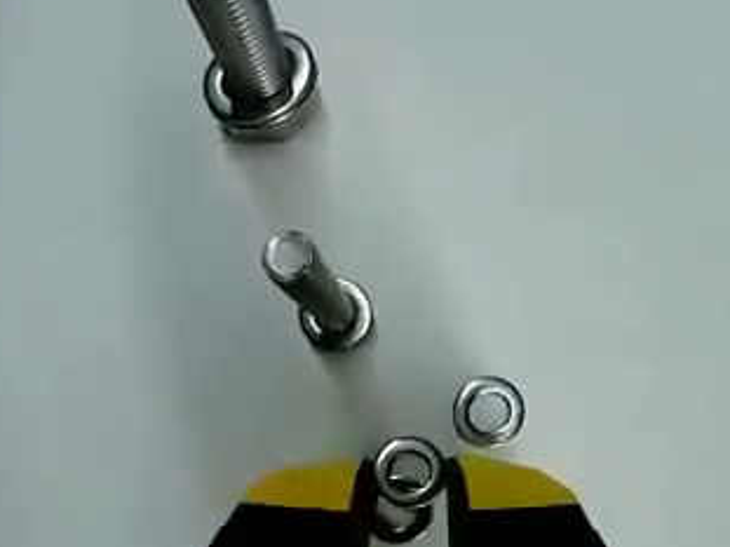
Q: The spot at <118, 22> or the spot at <679, 24>, farther from camera?
A: The spot at <118, 22>
Q: The spot at <714, 458> or the spot at <325, 289>, farther from camera?
A: The spot at <714, 458>
Q: The spot at <130, 57> or the spot at <266, 132>, farther from camera?
A: The spot at <130, 57>
Q: The spot at <573, 219>: more than 70mm from the lens or not? Reply YES or NO.
A: YES
